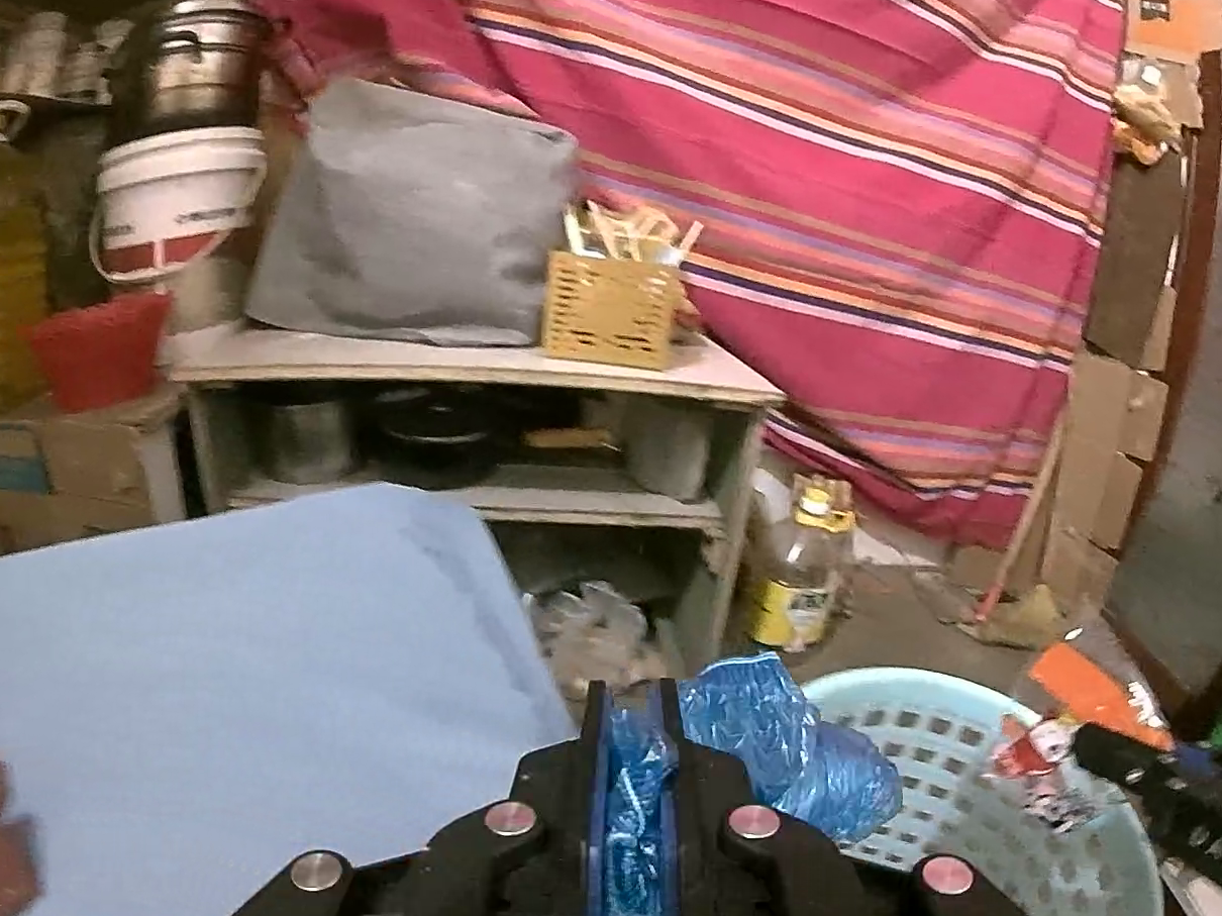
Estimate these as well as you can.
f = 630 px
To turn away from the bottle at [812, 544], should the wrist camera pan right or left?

Left.

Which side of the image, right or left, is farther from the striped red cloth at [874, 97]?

Left.

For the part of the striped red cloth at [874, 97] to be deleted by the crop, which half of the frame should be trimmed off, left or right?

Right.

